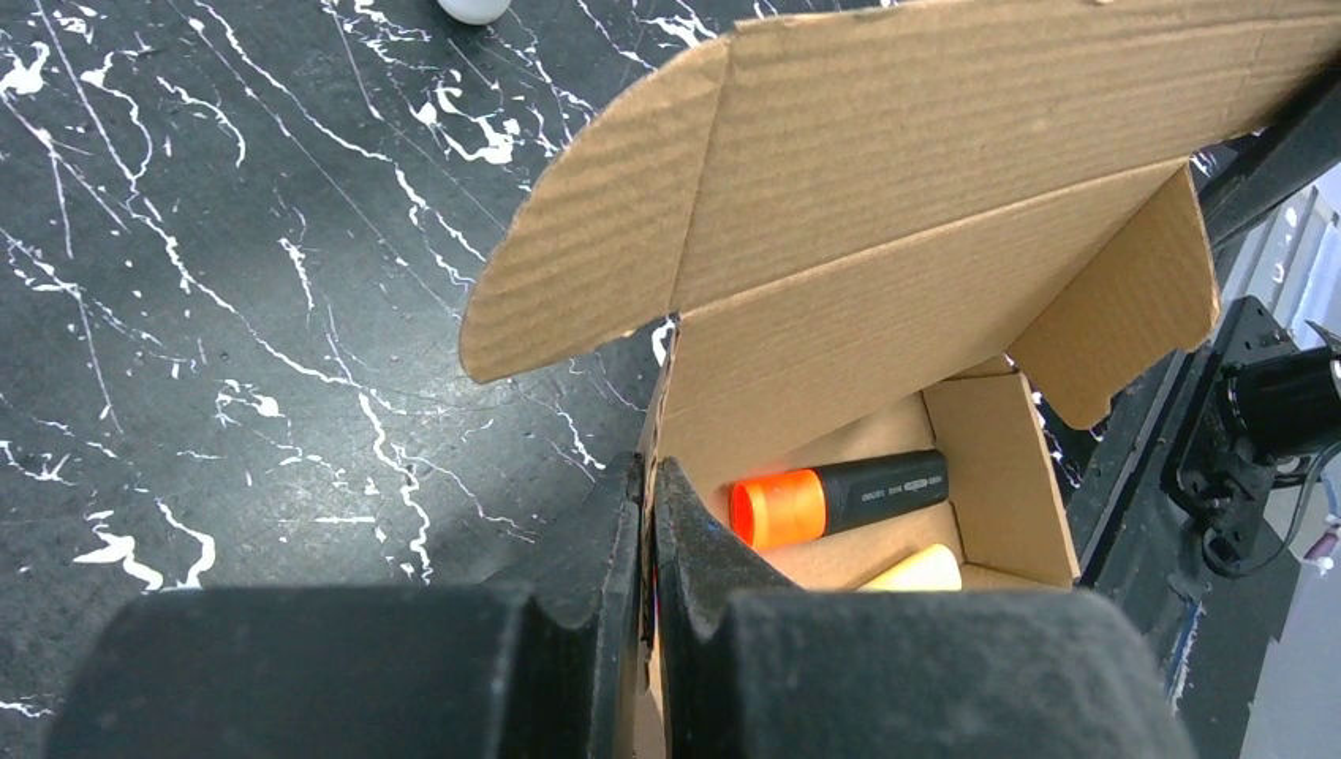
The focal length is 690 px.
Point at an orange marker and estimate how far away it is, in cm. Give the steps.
Location: (794, 506)
Opposite edges: (833, 466), (845, 528)
Apparent span = sqrt((845 - 833)^2 + (528 - 466)^2) = 63 px
True span: about 2.4 cm
Distance = focal length * true span / apparent span = 690 * 2.4 / 63 = 26.3 cm
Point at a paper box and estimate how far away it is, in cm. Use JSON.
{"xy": [881, 188], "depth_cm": 11.8}
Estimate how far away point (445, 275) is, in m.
0.26
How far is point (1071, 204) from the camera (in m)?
0.16
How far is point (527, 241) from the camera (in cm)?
8.5
